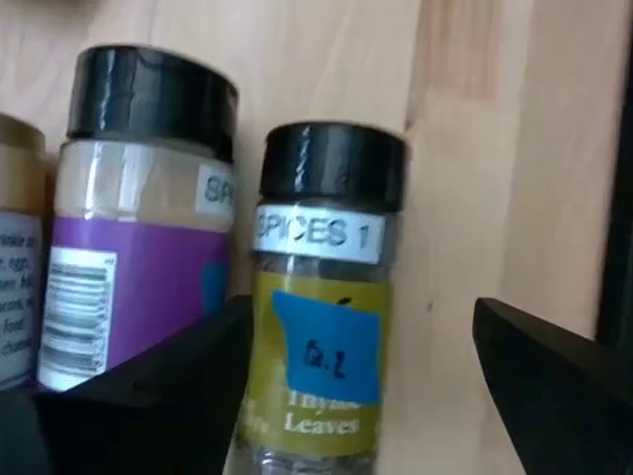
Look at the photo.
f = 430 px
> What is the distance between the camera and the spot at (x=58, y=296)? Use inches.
Around 4.2 in.
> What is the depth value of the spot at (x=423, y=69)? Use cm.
It's about 16.6 cm away.
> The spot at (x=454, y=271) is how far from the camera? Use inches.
Depth: 6.6 in.
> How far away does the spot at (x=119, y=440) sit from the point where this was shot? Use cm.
That's 5.0 cm.
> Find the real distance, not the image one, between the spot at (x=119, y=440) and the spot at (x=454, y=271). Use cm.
Estimated: 14.2 cm.
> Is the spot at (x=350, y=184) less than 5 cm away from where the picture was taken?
no
